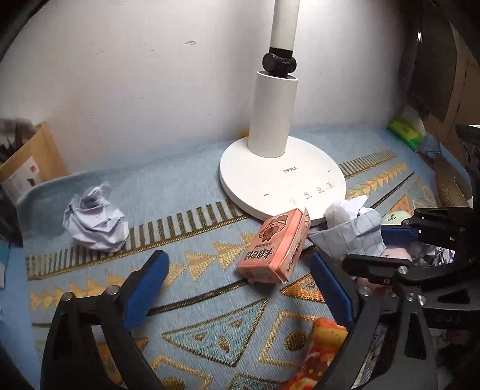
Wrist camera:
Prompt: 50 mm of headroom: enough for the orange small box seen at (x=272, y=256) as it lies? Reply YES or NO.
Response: YES

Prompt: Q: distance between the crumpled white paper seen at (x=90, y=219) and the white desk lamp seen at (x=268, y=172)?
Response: 181 mm

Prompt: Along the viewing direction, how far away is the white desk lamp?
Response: 197 mm

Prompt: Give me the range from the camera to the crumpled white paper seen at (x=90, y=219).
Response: 116 mm

